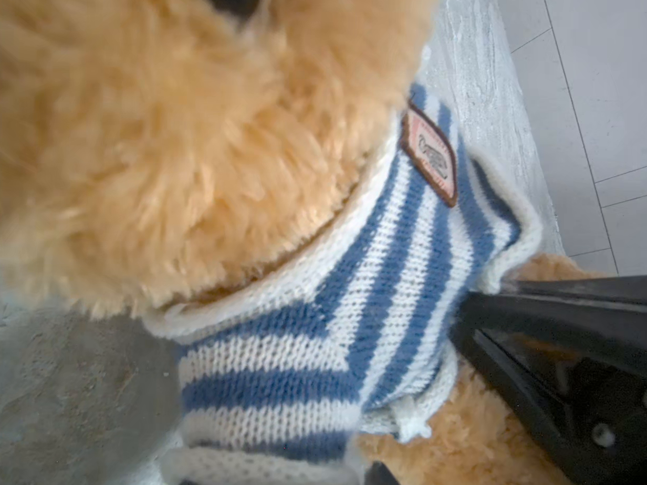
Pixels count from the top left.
TCP correction for the teddy bear at (x=152, y=129) = Left 2.2 cm and up 8.2 cm
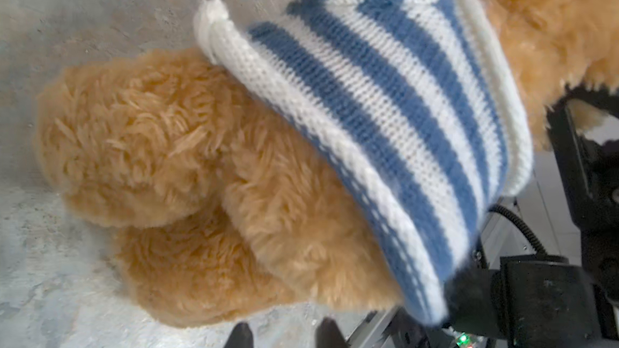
TCP correction for the teddy bear = Left 2.4 cm and up 3.6 cm
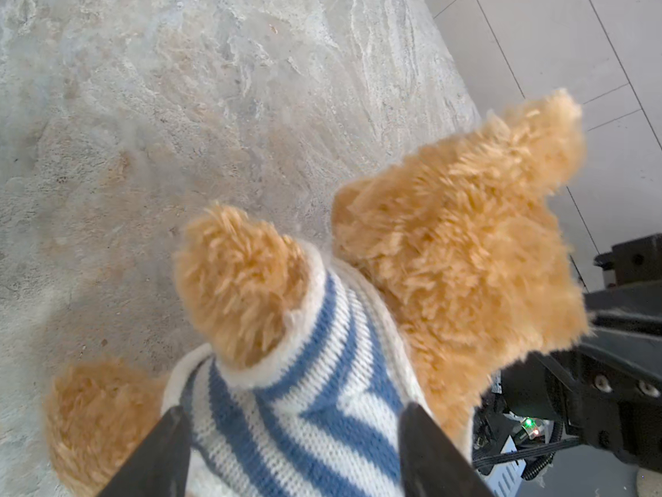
TCP correction for the blue-and-white striped knitted shirt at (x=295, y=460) = Right 0.2 cm and down 3.8 cm
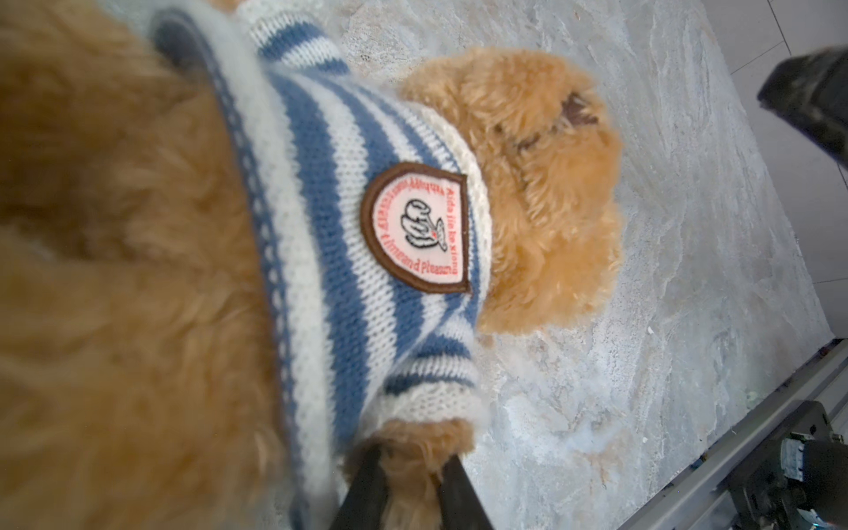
TCP correction for the teddy bear = Left 1.0 cm and up 6.9 cm
